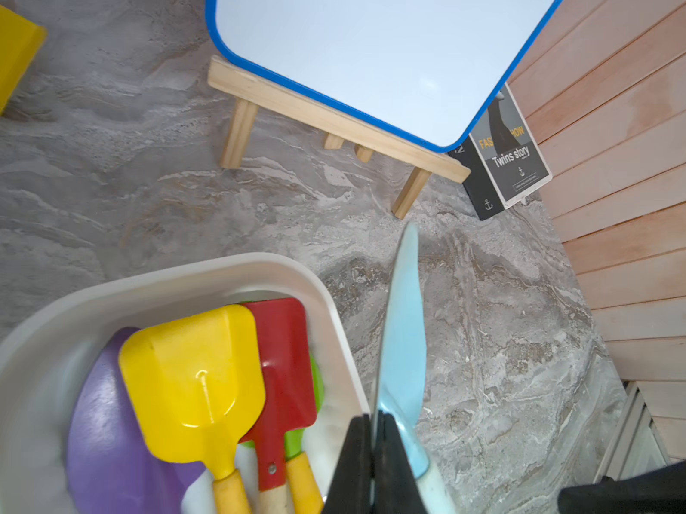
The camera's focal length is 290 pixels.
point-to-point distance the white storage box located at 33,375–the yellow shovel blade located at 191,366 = 6.8 cm
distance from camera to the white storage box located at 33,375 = 14.5 cm
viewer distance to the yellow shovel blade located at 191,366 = 18.2 cm
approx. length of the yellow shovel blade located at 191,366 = 10.1 cm
